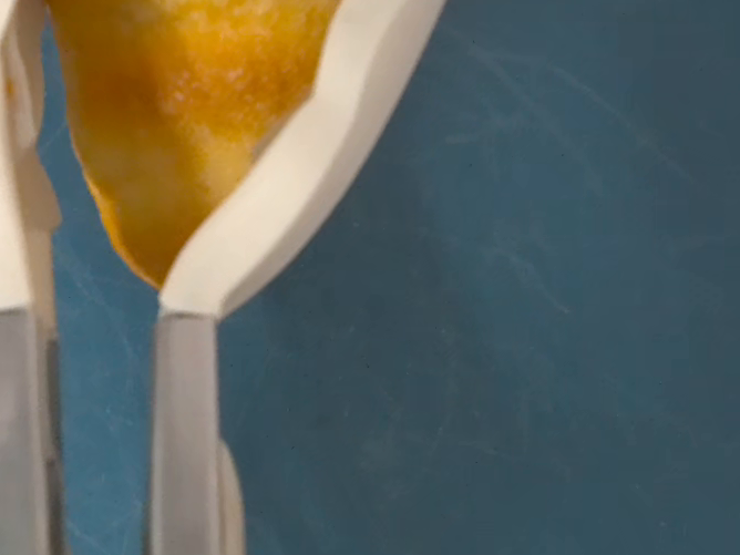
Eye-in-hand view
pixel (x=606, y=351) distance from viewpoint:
18.1 cm
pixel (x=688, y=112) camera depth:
18.1 cm
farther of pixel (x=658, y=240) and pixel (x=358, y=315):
pixel (x=658, y=240)
